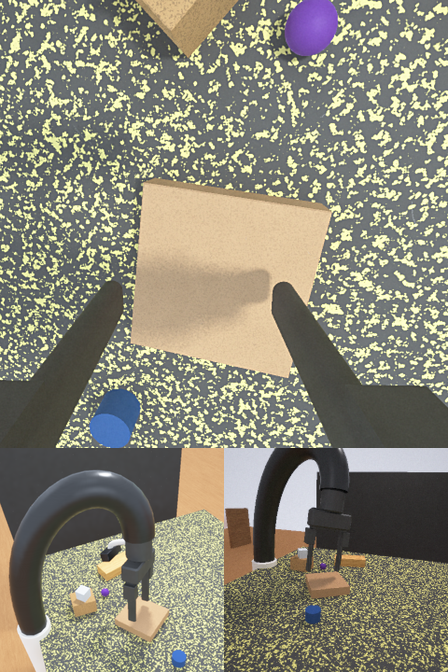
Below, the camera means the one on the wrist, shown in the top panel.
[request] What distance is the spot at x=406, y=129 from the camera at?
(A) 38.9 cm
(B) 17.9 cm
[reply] (B) 17.9 cm
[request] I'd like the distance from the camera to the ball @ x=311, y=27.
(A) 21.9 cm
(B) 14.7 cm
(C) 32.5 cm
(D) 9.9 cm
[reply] (B) 14.7 cm
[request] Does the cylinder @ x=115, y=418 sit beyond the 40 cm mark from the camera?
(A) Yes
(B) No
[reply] (B) No
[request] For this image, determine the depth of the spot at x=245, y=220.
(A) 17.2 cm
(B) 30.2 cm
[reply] (A) 17.2 cm
